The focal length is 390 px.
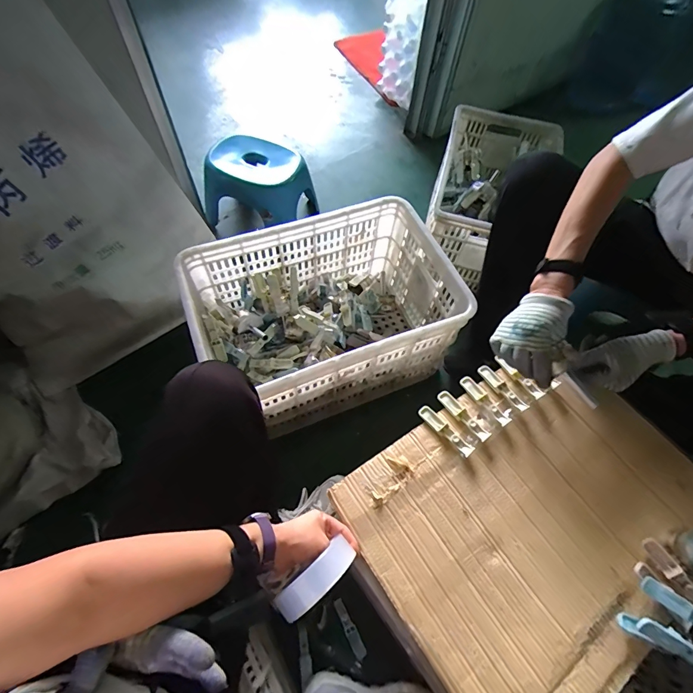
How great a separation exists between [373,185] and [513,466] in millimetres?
1017

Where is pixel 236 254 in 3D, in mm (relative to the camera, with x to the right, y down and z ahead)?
(-226, -188, 805)

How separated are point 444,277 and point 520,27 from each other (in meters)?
1.119

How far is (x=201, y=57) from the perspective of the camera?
112.7 cm

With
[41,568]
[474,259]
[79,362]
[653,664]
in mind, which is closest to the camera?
[41,568]

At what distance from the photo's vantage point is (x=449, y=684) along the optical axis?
479mm

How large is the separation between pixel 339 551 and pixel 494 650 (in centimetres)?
23.5

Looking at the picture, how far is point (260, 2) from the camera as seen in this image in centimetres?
149.0

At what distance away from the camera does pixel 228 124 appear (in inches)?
48.35

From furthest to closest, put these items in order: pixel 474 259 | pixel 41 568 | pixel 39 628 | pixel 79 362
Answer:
pixel 474 259, pixel 79 362, pixel 41 568, pixel 39 628

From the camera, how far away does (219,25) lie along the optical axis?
1208mm

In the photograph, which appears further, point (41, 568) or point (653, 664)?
point (653, 664)

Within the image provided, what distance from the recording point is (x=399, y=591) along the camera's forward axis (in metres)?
0.517

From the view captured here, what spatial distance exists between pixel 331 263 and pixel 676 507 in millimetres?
784

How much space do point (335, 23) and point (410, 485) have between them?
2215 millimetres

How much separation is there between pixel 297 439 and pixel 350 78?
1392 mm

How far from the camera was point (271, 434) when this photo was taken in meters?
0.890

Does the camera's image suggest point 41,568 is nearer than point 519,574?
Yes

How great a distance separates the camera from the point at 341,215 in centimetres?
84.6

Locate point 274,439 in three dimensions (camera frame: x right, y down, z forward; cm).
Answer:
(-16.5, 21.4, 90.2)

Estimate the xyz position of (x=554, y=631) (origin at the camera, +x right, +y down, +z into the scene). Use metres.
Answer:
(0.268, 0.367, 0.504)

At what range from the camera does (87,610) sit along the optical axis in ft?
1.025

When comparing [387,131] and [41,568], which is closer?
[41,568]
